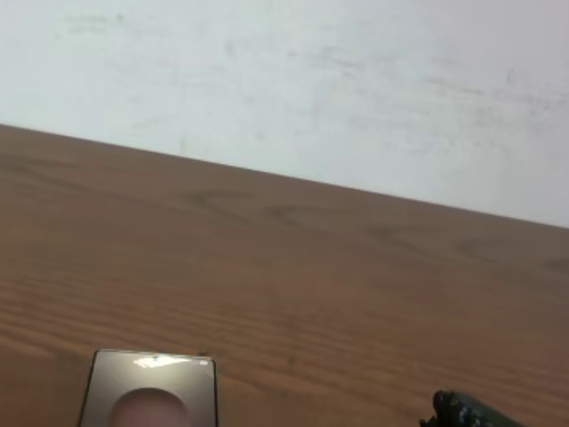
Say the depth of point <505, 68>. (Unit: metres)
Roughly 0.60 m from the viewpoint.

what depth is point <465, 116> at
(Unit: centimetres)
About 62 cm.

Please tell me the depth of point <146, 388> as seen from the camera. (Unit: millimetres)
290 mm or so.

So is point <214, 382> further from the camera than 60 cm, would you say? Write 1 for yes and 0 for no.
0

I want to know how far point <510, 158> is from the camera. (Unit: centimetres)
Depth: 65 cm.

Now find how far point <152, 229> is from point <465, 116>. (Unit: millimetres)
About 384 mm, straight-line.

